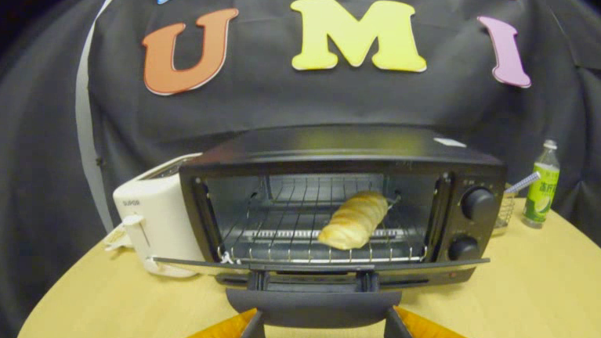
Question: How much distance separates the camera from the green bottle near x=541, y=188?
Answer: About 32.7 cm

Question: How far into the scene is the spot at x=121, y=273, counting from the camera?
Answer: About 32.2 cm

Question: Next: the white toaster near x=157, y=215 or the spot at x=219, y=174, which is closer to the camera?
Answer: The spot at x=219, y=174

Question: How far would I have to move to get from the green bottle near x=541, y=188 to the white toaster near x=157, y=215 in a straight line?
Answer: About 63.5 cm

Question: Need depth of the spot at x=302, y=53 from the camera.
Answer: About 60.2 cm

